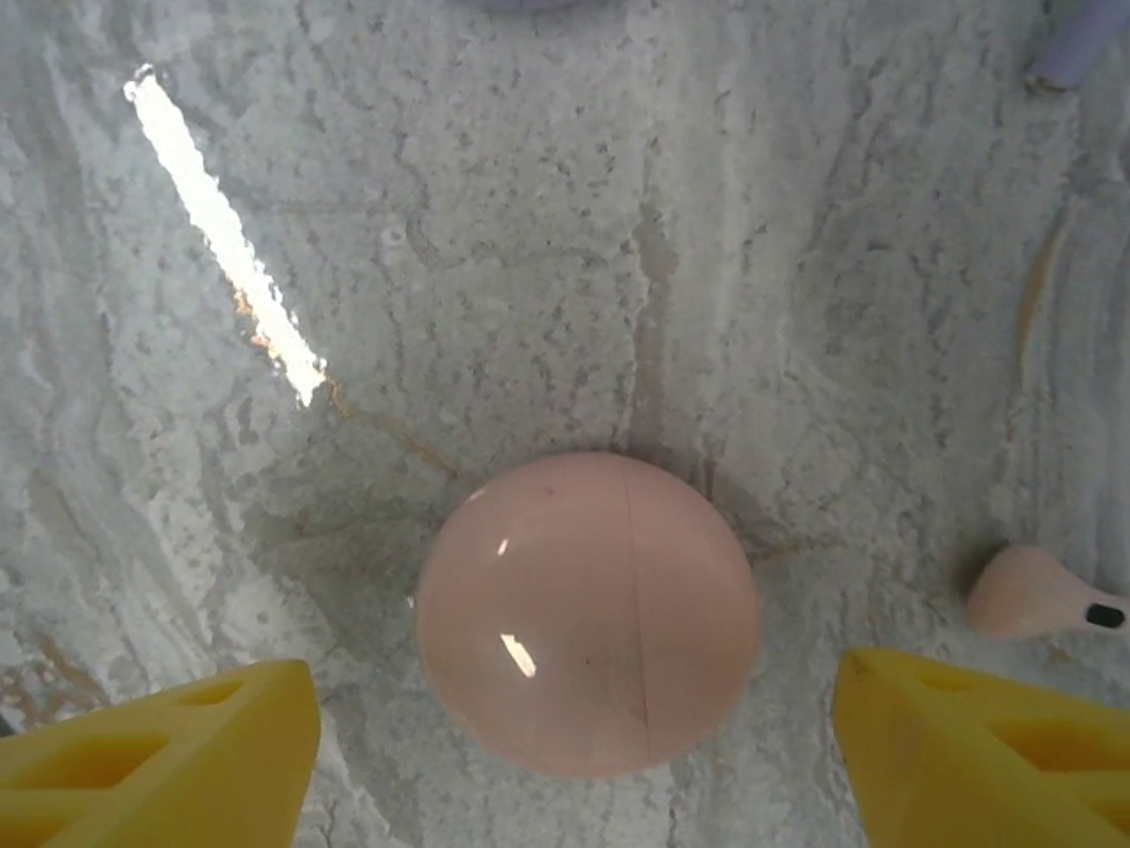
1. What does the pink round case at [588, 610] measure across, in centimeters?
5.0
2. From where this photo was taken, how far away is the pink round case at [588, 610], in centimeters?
9.6
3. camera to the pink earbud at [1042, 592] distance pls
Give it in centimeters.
10.4
